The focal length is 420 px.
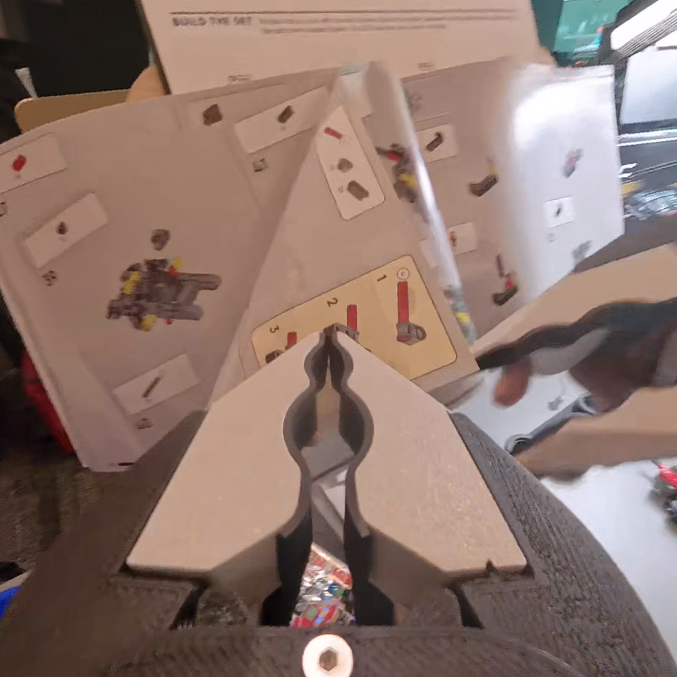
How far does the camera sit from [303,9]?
10.43 inches

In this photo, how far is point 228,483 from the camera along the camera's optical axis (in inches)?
2.98

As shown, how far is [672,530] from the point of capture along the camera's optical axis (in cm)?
36.8

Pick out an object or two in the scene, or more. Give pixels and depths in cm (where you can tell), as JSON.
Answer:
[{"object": "desk", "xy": [676, 633]}, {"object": "instruction booklet", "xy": [166, 253], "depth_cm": 23.1}]

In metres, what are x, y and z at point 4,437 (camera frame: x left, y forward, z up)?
(1.259, 1.527, -0.383)

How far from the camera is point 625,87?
20.21 inches

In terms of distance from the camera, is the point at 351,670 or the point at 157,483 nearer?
the point at 351,670

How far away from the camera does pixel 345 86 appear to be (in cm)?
24.2

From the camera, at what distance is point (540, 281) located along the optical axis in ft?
1.093

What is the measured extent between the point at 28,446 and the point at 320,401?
174.5 cm

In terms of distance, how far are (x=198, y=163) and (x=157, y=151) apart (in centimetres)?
2.0

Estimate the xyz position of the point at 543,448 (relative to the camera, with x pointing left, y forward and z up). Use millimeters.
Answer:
(-70, 143, -39)

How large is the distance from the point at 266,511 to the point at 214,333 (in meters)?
0.185

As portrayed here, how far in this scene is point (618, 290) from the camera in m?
0.168

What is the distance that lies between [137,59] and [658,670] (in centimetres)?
145.1

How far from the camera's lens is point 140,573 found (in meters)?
0.060
